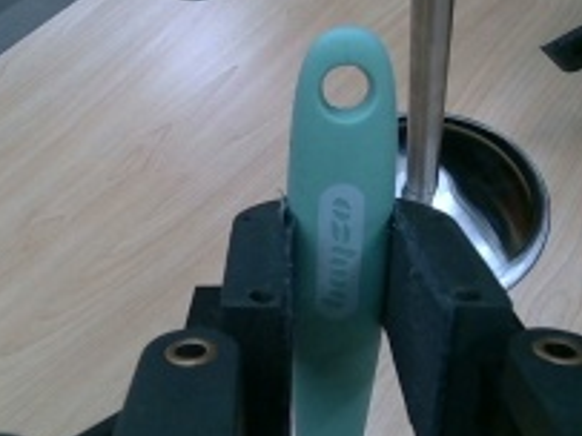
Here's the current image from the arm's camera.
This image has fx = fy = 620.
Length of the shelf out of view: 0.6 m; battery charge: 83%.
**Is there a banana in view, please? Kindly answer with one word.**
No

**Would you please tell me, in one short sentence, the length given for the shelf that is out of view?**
The shelf's given length is 0.6 m.

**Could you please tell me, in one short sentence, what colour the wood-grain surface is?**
The wood-grain surface is light brown.

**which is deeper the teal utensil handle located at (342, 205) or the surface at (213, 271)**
the surface at (213, 271)

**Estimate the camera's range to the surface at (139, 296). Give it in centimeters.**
approximately 36.7 cm

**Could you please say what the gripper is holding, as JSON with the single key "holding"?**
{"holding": "teal utensil handle"}

